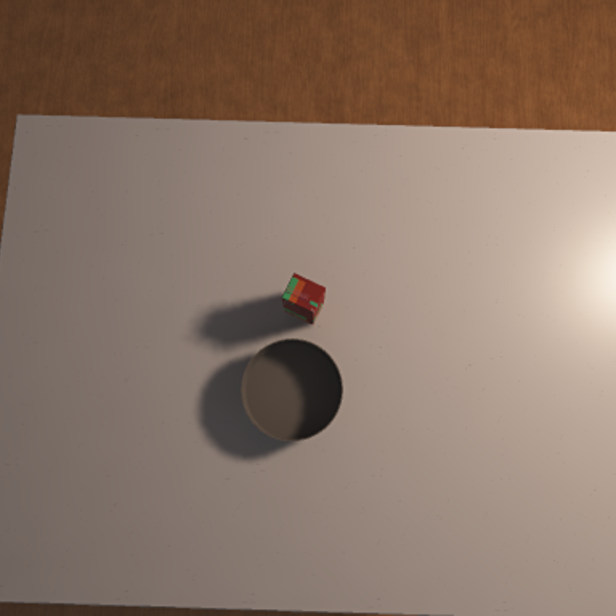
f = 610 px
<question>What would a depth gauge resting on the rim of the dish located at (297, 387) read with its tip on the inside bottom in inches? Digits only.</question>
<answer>1.9</answer>
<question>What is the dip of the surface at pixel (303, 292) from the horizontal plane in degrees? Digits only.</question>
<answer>0</answer>
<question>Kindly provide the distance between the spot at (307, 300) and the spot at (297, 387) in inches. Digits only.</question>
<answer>5.7</answer>
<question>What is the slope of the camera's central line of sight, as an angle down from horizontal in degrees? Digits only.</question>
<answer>79</answer>
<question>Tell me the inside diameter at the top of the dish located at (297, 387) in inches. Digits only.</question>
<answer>5.2</answer>
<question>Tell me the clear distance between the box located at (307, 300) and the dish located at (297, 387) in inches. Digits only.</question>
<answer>1.2</answer>
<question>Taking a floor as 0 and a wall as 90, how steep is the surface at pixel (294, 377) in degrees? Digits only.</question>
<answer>0</answer>
